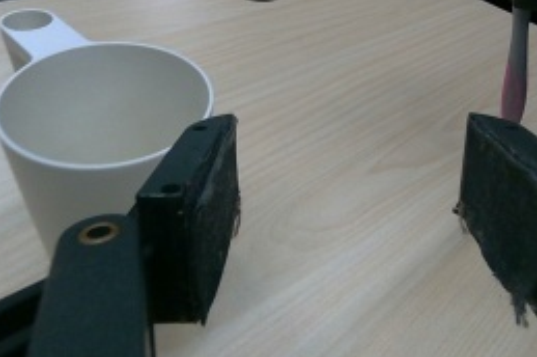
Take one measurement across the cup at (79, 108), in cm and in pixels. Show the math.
True span: about 7.5 cm
Edge pixels: (2, 147), (184, 56)
Span in the image = sqrt((184 - 2)^2 + (147 - 56)^2) = 203 px
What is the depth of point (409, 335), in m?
0.21
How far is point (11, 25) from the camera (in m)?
0.19
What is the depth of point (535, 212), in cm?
7.4
